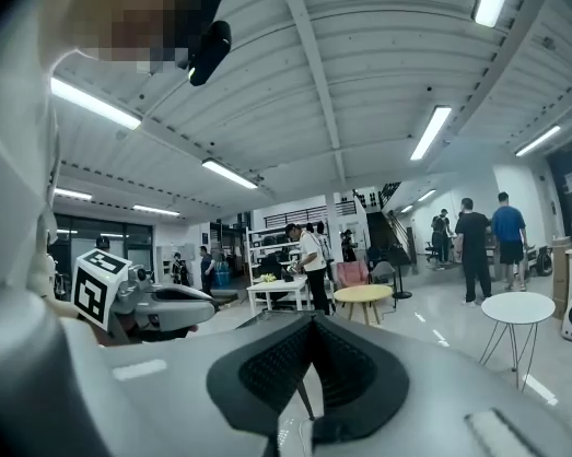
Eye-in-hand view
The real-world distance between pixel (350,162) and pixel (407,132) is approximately 1.21 m.
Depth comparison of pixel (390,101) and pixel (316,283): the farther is pixel (316,283).
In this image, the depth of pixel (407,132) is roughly 1.97 m.
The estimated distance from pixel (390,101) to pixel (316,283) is 2.65 m.
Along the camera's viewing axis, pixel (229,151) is 2.46 m out.
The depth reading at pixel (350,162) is 2.99 m.
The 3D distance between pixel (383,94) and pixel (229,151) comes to 2.26 m.
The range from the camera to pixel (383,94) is 1.38 m.
